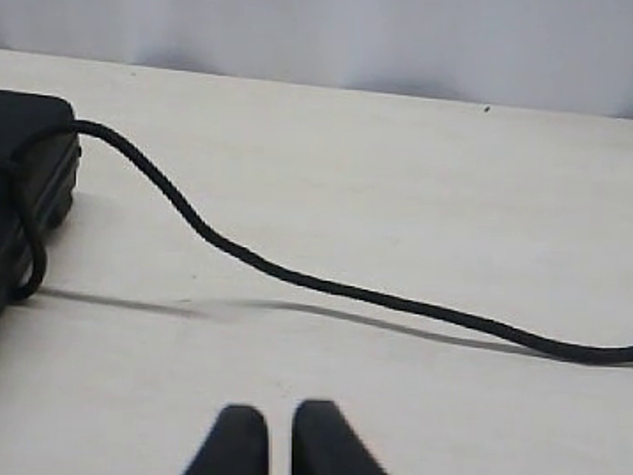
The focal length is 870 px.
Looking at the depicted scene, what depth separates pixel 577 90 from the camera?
0.707m

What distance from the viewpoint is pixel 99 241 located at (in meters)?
0.480

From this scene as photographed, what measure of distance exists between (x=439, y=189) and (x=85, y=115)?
9.94 inches

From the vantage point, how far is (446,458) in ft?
1.240

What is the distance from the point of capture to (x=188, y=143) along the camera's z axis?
595 millimetres

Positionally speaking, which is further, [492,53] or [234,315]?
[492,53]

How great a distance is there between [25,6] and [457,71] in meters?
0.347

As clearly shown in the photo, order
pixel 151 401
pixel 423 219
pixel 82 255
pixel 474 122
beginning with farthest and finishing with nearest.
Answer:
1. pixel 474 122
2. pixel 423 219
3. pixel 82 255
4. pixel 151 401

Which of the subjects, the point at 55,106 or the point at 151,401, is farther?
the point at 55,106

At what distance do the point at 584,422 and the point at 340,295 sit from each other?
0.134m

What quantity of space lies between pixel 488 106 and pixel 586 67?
7.6cm

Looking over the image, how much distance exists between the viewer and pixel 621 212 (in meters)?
0.588

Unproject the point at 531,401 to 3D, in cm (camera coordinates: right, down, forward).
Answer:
(10.0, 7.7, 41.6)

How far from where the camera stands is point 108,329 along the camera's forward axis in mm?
417

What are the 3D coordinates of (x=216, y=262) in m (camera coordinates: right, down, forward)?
(-0.055, 0.014, 0.477)

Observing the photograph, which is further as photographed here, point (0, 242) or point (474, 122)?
point (474, 122)

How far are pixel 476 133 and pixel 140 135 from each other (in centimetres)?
25.2

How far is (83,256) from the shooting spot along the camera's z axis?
18.29 inches

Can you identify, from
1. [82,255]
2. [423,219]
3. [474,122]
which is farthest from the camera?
[474,122]

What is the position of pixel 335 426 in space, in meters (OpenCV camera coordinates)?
(0.002, 0.023, 0.107)

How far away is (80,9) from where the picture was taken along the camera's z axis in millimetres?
690

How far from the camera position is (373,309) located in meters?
0.460
